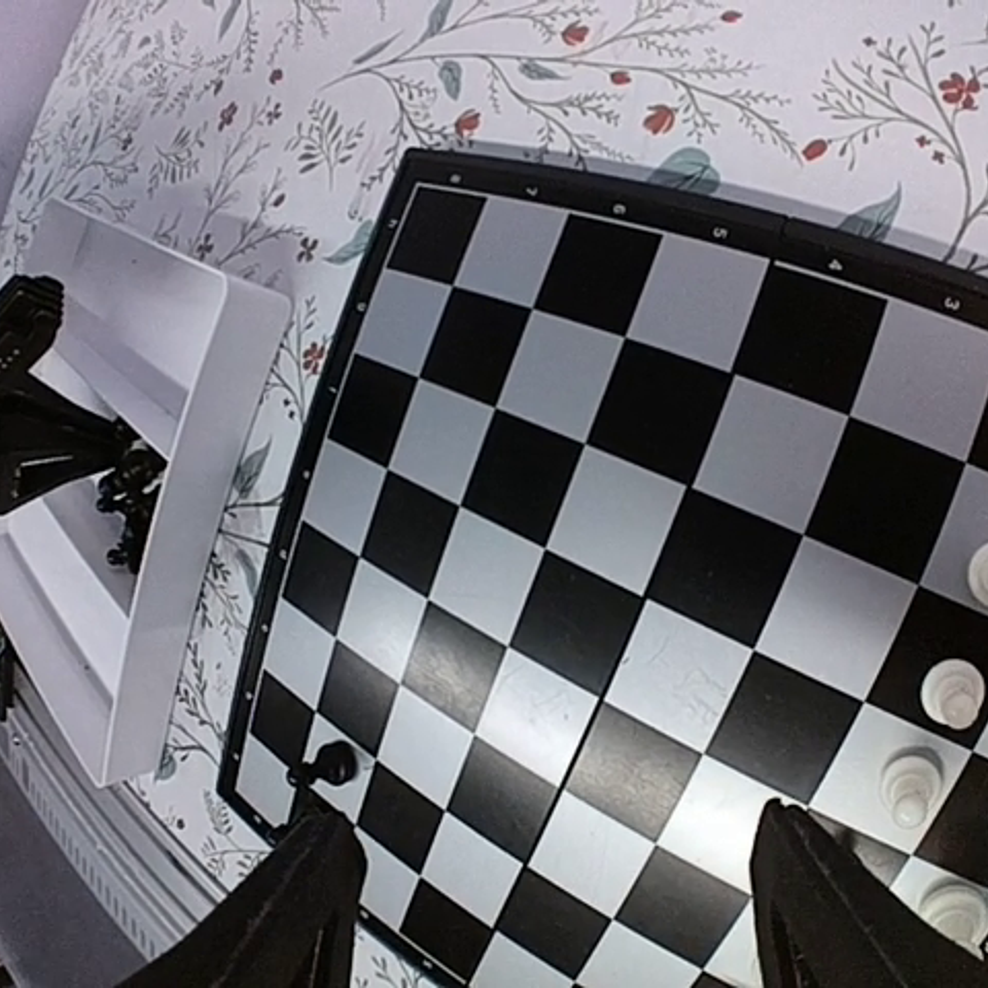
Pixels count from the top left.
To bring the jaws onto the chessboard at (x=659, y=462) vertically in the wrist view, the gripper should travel 1.6 cm up.
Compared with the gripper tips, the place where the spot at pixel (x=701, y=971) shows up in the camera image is lower.
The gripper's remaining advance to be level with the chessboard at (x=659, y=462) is 10.7 cm.
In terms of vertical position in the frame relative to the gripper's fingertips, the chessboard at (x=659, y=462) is further up.
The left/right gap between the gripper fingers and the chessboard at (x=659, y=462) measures 3.0 cm right.
